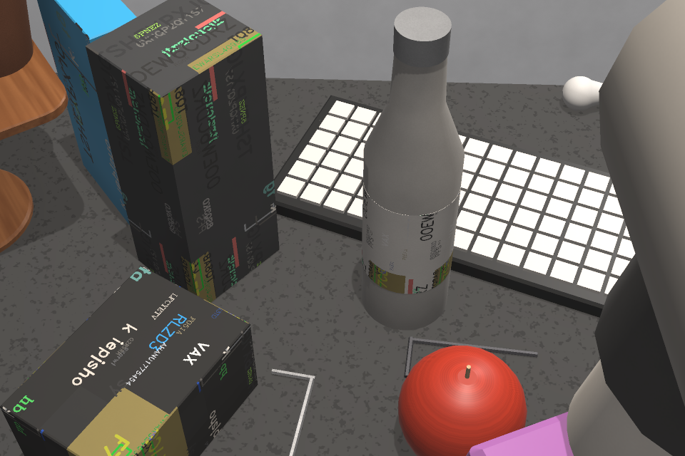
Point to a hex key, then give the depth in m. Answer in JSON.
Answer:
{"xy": [445, 344], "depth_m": 0.653}

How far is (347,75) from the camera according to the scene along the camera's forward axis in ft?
4.244

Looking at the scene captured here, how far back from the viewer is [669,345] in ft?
0.828

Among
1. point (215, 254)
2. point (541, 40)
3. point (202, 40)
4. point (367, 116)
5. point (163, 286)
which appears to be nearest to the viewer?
point (202, 40)

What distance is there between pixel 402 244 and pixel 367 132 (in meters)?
0.193

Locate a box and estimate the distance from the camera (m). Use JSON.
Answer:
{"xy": [190, 142], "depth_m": 0.572}

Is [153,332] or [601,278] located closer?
[153,332]

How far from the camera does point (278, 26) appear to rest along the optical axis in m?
1.239

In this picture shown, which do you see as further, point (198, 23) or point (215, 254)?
point (215, 254)

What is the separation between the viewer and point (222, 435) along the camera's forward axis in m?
0.611

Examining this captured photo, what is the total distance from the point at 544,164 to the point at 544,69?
22.00 inches

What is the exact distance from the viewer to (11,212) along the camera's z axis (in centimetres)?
72.8

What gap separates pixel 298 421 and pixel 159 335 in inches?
4.14

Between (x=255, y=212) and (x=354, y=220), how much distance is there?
0.276ft

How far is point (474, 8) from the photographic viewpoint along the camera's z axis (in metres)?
1.207

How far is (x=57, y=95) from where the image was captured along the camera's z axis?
63.8 centimetres

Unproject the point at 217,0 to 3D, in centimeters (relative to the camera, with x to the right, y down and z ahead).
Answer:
(-15.4, -28.3, 121.4)

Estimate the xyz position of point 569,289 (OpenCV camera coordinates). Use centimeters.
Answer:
(15.5, 4.2, 67.0)

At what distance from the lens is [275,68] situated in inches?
50.82
